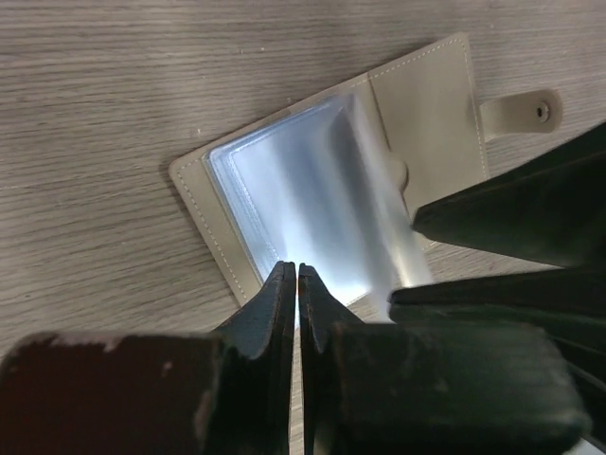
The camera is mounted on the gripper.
Seen from the camera, the open card holder seen at 322,199 lies at a depth of 18cm.
Looking through the camera, the tabletop seen at 95,85 is about 13cm away.
Relative to the camera, the spot at pixel 480,163 sits at a depth of 22cm.
Between the spot at pixel 449,145 and the spot at pixel 565,90, the more distant from the lens is the spot at pixel 565,90.
The camera's distance to the spot at pixel 517,20 comes out to 21cm.
